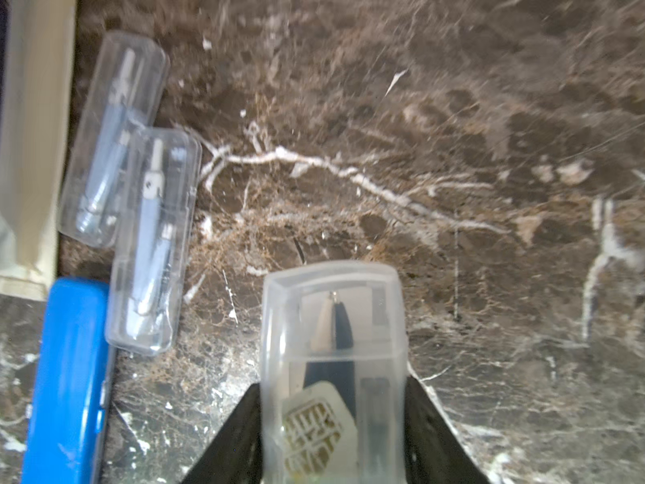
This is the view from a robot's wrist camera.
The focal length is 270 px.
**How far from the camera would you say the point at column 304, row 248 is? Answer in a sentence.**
From the lens, the point at column 304, row 248 is about 17.4 cm away.

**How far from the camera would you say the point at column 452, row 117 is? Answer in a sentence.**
From the lens, the point at column 452, row 117 is about 15.6 cm away.

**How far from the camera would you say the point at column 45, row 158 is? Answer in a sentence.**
From the lens, the point at column 45, row 158 is about 20.5 cm away.

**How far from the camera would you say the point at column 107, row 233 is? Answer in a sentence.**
From the lens, the point at column 107, row 233 is about 19.8 cm away.

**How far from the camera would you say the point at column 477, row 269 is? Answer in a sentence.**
From the lens, the point at column 477, row 269 is about 15.1 cm away.

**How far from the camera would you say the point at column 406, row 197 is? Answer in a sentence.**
From the lens, the point at column 406, row 197 is about 16.0 cm away.

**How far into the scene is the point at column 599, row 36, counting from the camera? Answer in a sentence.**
The point at column 599, row 36 sits 14.0 cm from the camera.

